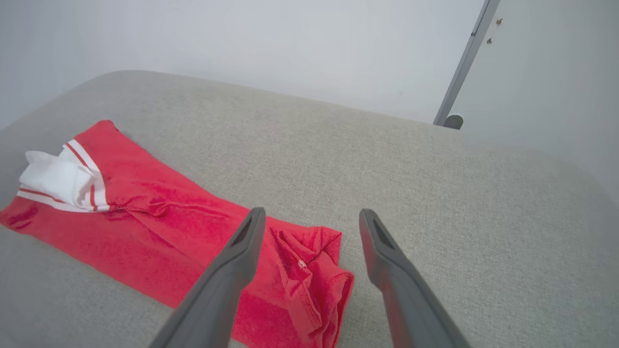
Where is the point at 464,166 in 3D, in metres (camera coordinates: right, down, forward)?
(0.221, -0.037, 0.333)

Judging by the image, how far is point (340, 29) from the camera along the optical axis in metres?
0.533

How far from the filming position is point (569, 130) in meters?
0.560

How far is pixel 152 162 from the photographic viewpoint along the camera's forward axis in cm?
31.1

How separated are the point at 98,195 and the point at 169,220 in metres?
0.081

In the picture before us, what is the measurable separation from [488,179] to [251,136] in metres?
0.342

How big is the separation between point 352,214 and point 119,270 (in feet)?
0.830

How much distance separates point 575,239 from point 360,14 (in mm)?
536

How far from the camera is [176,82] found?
515mm

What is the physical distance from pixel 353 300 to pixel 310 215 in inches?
3.90

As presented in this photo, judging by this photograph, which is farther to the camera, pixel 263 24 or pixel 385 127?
pixel 263 24

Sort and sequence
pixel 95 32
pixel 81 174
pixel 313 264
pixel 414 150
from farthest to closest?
pixel 95 32 > pixel 414 150 > pixel 81 174 > pixel 313 264

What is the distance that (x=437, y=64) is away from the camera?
0.514 metres

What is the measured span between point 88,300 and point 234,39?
66.3cm

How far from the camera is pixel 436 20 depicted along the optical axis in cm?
46.0

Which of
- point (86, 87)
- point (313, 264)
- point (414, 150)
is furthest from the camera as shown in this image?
point (86, 87)

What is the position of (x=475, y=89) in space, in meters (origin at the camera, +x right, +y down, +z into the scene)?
(0.414, -0.254, 0.579)

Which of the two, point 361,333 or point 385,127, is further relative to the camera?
point 385,127

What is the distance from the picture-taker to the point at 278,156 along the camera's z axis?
335 millimetres

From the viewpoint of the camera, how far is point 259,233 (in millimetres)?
97

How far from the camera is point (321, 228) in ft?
0.769

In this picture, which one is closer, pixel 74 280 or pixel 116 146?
pixel 74 280

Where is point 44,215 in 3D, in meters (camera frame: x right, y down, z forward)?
(-0.320, 0.029, 0.274)
